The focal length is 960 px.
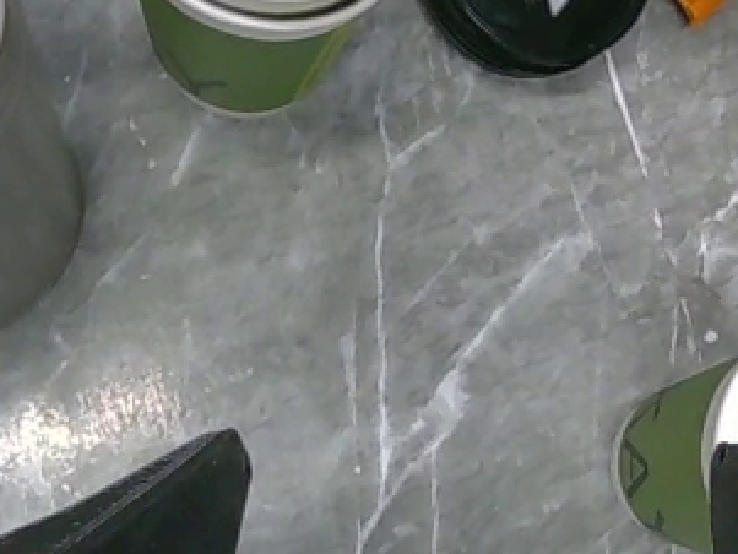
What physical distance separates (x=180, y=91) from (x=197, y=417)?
12.3cm

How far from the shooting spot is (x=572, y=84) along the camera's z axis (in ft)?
1.365

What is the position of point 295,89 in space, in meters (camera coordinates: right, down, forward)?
(-0.025, -0.067, 0.357)

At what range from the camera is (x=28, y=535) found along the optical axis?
106mm

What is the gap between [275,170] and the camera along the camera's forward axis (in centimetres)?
38.3

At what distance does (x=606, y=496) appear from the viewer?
1.249 feet

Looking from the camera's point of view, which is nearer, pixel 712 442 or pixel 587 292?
pixel 712 442

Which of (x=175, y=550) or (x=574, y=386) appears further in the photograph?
(x=574, y=386)

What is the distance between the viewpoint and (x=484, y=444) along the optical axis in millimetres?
376

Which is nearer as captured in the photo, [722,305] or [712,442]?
[712,442]

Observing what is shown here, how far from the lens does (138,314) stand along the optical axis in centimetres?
36.3

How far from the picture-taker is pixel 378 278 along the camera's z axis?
382 mm

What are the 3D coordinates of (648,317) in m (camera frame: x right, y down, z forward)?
(0.120, 0.017, 0.400)

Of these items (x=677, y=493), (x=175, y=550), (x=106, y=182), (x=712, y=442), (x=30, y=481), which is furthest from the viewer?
(x=106, y=182)

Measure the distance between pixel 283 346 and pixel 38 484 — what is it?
0.316 ft

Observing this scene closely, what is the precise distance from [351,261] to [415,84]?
0.080 m

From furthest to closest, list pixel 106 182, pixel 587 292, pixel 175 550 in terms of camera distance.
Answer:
pixel 587 292, pixel 106 182, pixel 175 550

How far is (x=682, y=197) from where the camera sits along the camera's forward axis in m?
0.416

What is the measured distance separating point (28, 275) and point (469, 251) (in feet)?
0.536

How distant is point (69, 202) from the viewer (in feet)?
1.107

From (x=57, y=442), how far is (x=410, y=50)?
204 mm

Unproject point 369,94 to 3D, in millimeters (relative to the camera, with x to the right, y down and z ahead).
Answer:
(1, -73, 397)

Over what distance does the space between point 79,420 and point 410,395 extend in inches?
4.69
